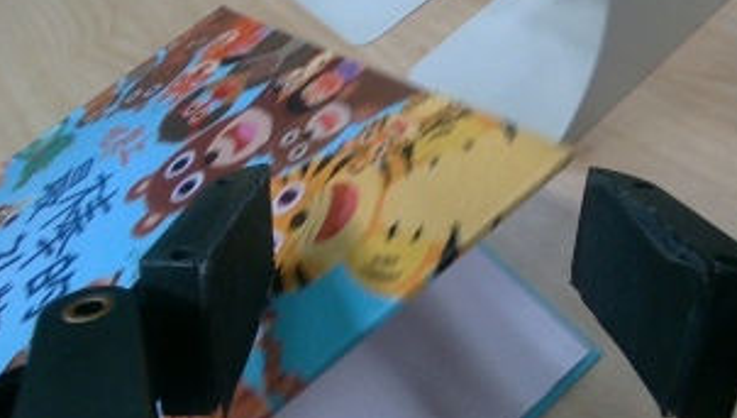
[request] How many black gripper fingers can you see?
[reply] Two fingers
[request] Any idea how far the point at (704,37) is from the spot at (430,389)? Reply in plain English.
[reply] roughly 177 mm
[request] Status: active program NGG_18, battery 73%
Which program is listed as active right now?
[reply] The active program is NGG_18.
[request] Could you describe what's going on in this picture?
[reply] A robot gripper with black fingers is positioned around a brightly illustrated book with cartoon animals on its cover. Another pale item with a teal edge lies beneath it, and white objects sit behind on a light wood-look surface.
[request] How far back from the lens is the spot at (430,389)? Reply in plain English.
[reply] 175 mm, roughly.
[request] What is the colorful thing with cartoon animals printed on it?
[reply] It looks like a children's picture book.
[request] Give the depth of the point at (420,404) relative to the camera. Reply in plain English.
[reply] 174 mm, roughly.
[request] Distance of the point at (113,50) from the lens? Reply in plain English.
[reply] Depth: 332 mm.
